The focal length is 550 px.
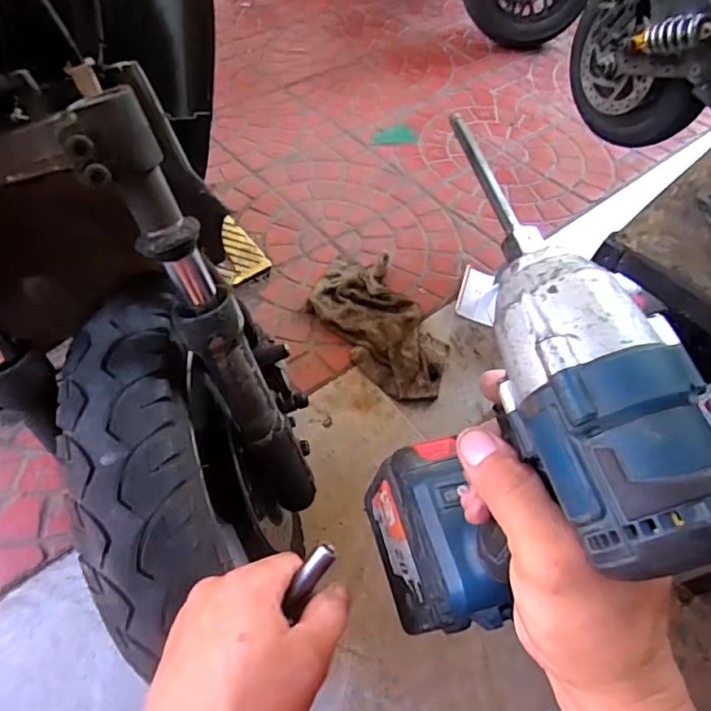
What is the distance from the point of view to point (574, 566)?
0.670 ft

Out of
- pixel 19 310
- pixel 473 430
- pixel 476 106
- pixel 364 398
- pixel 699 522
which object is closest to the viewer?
pixel 699 522

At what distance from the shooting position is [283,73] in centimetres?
141.2

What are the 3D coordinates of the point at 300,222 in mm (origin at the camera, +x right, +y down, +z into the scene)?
(-103, -249, 1027)

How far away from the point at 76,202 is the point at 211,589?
1.060 feet

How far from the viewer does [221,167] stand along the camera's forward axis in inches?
45.03

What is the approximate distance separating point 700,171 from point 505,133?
29.30 inches

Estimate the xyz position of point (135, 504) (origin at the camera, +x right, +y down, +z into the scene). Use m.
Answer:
(-0.137, 0.093, 0.339)

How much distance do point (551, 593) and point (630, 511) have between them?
5.5 centimetres

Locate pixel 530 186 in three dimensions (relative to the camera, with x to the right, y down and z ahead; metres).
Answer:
(0.373, -0.359, 1.160)

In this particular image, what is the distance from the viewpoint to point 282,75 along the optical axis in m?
1.410

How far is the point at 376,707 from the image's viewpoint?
23.82 inches

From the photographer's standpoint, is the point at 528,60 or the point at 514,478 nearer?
the point at 514,478

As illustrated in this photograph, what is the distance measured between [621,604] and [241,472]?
0.311 m

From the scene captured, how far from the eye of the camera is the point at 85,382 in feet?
1.194

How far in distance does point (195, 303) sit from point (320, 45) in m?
1.342

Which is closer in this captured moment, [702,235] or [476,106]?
[702,235]

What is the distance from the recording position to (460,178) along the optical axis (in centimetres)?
114.8

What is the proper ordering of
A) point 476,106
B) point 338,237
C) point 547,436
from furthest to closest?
1. point 476,106
2. point 338,237
3. point 547,436

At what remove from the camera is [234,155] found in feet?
3.858

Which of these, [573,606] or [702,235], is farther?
[702,235]

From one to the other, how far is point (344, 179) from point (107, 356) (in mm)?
833

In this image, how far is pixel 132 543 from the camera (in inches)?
13.16
